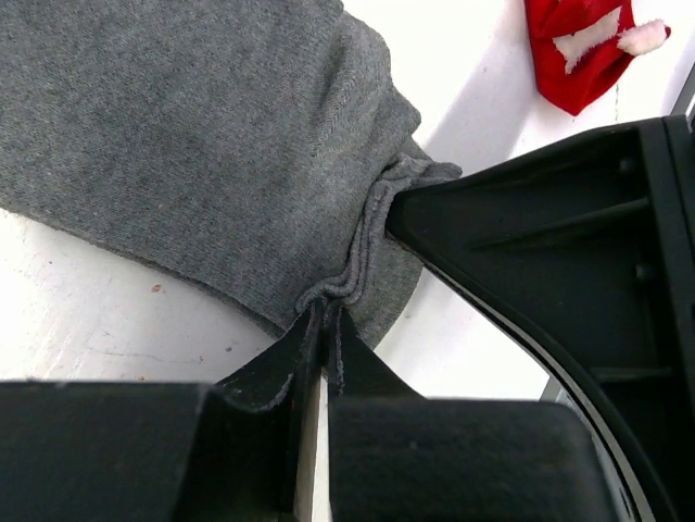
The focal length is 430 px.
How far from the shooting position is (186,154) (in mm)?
119

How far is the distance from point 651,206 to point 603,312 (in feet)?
0.091

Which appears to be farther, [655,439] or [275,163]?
[275,163]

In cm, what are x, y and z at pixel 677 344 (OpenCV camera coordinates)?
(6.8, 1.7, 8.7)

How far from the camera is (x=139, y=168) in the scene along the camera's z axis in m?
0.115

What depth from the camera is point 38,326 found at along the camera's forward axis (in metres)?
0.109

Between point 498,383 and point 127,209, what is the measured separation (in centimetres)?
20.3

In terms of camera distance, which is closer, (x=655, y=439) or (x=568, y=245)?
(x=655, y=439)

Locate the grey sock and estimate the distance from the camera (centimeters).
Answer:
(217, 141), 12.2 centimeters

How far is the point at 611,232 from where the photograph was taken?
0.356 feet

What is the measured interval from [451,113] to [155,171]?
115 mm

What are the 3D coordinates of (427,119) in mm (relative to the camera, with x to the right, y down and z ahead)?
(32, -56, 166)

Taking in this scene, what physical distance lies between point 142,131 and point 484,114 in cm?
13.7

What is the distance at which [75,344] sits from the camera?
0.115 m

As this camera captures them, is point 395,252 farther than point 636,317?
Yes

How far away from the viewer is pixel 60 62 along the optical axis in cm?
10.1

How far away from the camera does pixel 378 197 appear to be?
0.149 metres

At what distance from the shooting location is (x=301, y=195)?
5.40 inches
